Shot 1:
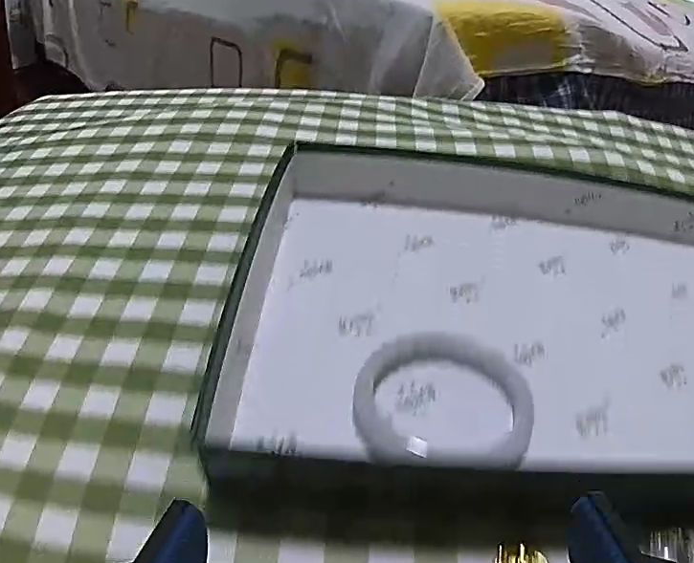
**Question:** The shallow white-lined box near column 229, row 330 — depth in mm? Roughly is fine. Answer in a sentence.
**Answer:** The distance from the camera to the shallow white-lined box near column 229, row 330 is 212 millimetres.

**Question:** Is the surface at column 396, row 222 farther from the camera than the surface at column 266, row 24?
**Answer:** no

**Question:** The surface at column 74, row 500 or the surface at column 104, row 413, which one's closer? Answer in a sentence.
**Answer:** Comparing how far the surface at column 104, row 413 and the surface at column 74, row 500 are from the camera, the nearer is the surface at column 74, row 500.

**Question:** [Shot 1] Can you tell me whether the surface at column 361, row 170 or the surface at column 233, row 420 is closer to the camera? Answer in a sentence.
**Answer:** The nearer to the camera, of the surface at column 361, row 170 and the surface at column 233, row 420, is the surface at column 233, row 420.

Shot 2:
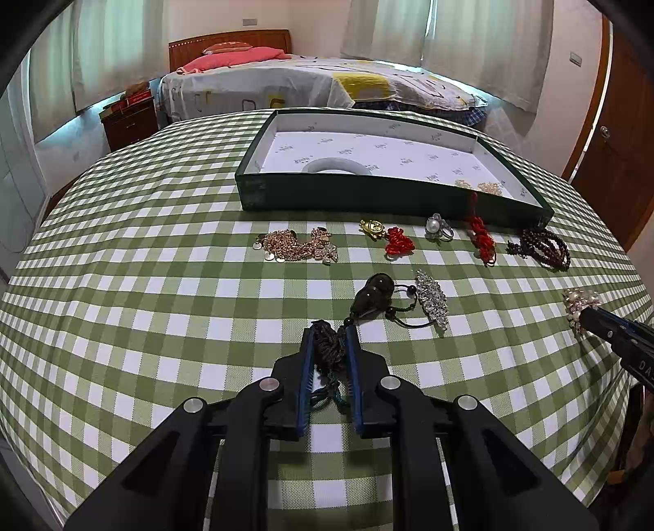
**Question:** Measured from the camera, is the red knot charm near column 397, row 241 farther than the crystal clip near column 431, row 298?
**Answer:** yes

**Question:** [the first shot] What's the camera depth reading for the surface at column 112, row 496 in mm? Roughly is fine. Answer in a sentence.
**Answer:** In camera coordinates, the surface at column 112, row 496 has a depth of 184 millimetres.

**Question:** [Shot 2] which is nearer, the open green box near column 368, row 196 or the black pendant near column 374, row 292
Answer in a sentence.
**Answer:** Weighing the open green box near column 368, row 196 against the black pendant near column 374, row 292 for camera distance, the nearer is the black pendant.

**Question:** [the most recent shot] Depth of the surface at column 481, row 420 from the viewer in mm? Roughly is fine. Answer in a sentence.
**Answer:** The scene depth at the surface at column 481, row 420 is 53 millimetres.

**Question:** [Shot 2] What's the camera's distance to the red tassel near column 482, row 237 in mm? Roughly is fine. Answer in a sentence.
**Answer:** The red tassel near column 482, row 237 lies at roughly 184 millimetres from the camera.

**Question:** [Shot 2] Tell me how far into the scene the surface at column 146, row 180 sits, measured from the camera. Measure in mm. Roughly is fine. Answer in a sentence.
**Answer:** The range from the camera to the surface at column 146, row 180 is 236 millimetres.

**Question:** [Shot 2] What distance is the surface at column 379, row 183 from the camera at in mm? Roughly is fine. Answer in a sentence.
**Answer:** The surface at column 379, row 183 is at a depth of 179 millimetres.

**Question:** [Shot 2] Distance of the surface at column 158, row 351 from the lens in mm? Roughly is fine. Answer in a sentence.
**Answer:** The surface at column 158, row 351 lies at roughly 115 millimetres from the camera.

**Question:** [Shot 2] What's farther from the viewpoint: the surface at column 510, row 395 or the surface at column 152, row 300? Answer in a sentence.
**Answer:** Comparing the surface at column 510, row 395 with the surface at column 152, row 300, the object at greater depth is the surface at column 152, row 300.

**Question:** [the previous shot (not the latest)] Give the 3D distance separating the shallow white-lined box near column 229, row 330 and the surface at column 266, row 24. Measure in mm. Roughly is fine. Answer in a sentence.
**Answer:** The Euclidean distance from the shallow white-lined box near column 229, row 330 to the surface at column 266, row 24 measures 670 millimetres.

